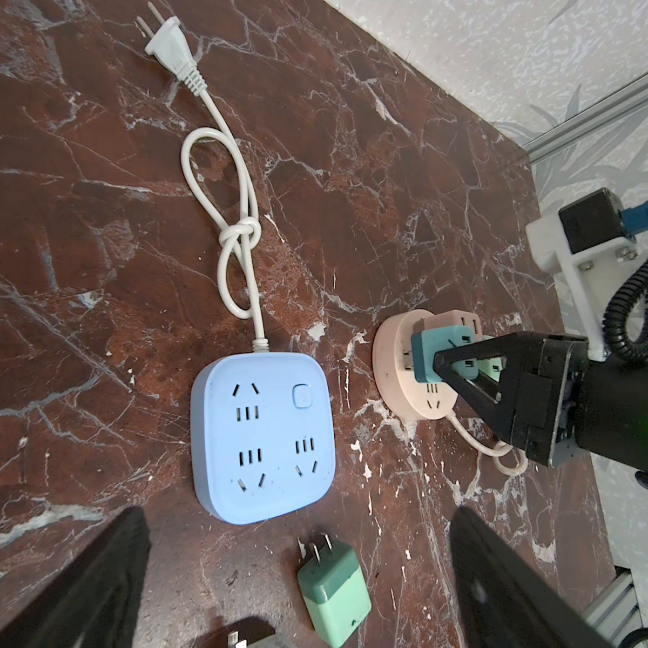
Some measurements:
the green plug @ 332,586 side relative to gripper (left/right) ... right
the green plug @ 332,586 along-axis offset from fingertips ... 3.3 in
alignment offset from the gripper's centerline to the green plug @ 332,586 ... right 0.8 in and down 6.8 in
